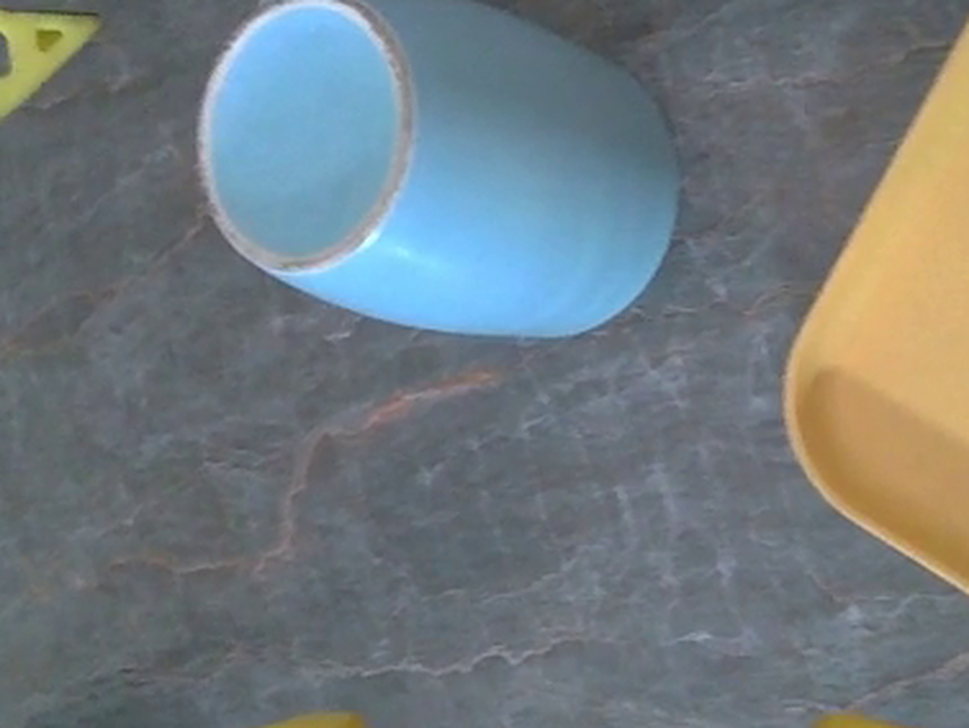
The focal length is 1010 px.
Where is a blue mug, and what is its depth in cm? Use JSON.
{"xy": [425, 160], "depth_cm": 19.4}
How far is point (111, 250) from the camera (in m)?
0.381
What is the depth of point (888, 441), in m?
0.249
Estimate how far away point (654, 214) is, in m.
0.266
